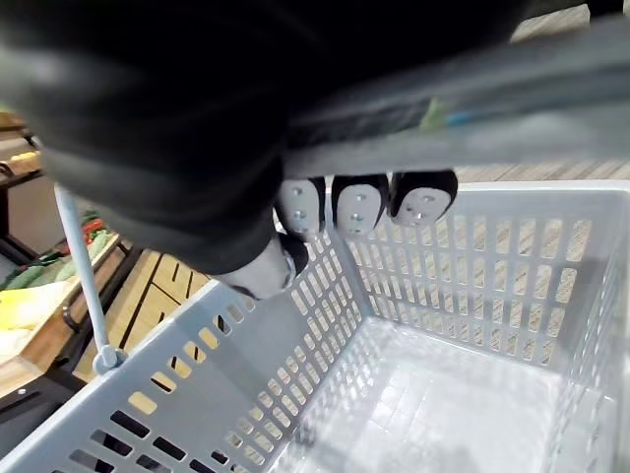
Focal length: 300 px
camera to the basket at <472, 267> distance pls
about 24.9 cm
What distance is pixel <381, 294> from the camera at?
about 35.3 cm
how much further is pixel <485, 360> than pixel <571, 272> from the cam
about 9.1 cm
